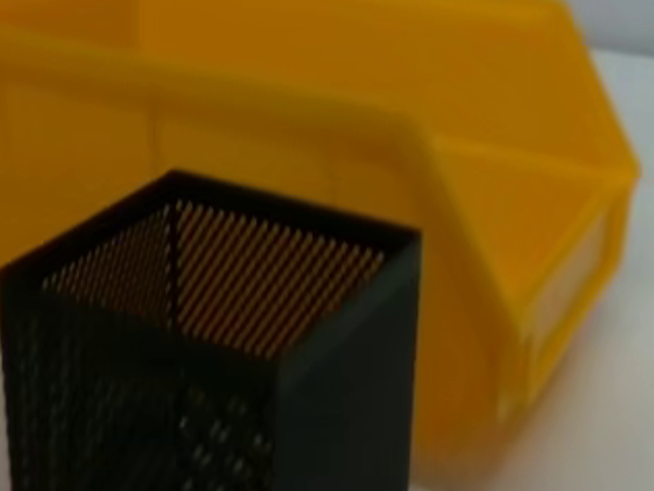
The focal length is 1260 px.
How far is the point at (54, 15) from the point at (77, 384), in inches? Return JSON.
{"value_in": 9.4}
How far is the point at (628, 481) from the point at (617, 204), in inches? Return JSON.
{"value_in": 4.1}
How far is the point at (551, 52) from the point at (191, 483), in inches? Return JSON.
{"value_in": 9.9}
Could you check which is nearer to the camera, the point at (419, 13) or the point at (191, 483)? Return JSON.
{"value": "point at (191, 483)"}
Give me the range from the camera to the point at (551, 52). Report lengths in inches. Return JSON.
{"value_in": 17.9}
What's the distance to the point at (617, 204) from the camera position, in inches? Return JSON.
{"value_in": 17.9}
